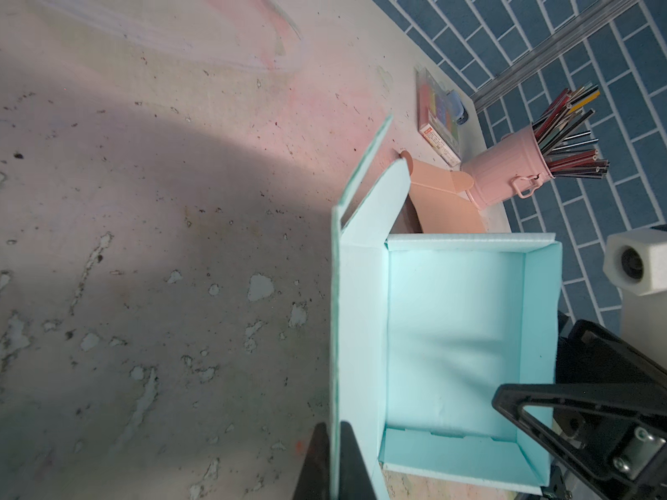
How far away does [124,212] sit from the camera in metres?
0.16

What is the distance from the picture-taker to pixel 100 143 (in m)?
0.17

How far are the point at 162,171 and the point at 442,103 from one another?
1.644ft

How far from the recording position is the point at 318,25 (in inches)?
14.27

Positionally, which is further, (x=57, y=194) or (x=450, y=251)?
(x=450, y=251)

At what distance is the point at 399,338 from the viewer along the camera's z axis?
228mm

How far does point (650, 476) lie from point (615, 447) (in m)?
0.02

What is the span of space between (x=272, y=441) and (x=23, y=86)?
22.9cm

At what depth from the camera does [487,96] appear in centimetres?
77.5

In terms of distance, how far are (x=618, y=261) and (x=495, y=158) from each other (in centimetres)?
35.2

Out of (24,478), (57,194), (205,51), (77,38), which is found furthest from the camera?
(205,51)

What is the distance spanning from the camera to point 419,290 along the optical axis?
0.751ft

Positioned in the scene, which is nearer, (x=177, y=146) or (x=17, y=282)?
(x=17, y=282)

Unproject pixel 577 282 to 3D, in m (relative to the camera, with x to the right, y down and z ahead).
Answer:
(0.519, 0.067, 0.597)

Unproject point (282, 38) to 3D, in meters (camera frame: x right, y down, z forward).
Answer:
(-0.053, -0.203, 0.308)

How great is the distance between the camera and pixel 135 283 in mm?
152

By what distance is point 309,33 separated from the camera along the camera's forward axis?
345 millimetres

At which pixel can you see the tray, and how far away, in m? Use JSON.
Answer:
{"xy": [452, 346], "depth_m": 0.217}
